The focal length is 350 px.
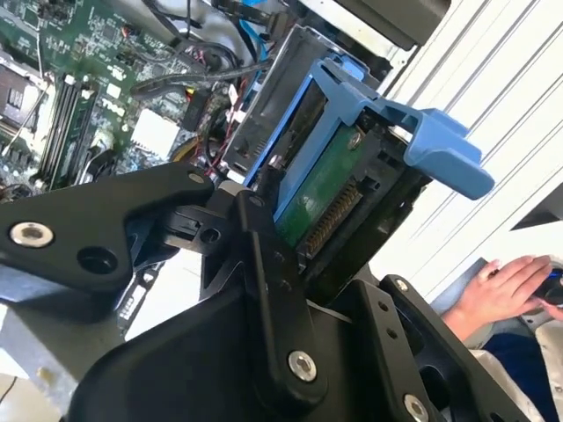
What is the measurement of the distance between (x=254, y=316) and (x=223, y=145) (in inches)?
11.51

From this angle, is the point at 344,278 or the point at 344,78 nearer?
the point at 344,278

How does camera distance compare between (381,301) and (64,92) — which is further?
(64,92)

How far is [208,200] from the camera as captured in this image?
111 millimetres

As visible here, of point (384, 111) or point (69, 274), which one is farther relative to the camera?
point (384, 111)

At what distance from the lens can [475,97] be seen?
0.38 meters

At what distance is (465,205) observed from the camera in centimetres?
43.9

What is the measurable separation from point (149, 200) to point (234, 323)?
0.04 metres

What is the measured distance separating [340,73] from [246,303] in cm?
10.5

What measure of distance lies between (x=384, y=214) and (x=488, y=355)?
819 millimetres

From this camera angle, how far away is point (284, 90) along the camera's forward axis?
244 mm

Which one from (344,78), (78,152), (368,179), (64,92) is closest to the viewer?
(368,179)

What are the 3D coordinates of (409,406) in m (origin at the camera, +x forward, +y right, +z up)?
(0.070, 0.026, -0.040)

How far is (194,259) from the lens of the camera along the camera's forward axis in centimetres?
30.6

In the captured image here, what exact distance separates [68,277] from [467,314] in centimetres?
68.0

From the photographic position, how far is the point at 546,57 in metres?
0.35

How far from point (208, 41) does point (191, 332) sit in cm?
35.8

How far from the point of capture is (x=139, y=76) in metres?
0.38

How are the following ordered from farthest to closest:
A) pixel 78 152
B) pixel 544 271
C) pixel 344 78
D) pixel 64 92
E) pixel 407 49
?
pixel 544 271 → pixel 78 152 → pixel 64 92 → pixel 407 49 → pixel 344 78

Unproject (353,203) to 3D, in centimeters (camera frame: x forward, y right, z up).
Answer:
(10.1, 2.1, 0.2)

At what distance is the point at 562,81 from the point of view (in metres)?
0.36

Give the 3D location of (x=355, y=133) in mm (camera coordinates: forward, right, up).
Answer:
(108, 23, 24)

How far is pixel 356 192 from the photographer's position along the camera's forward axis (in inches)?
3.93
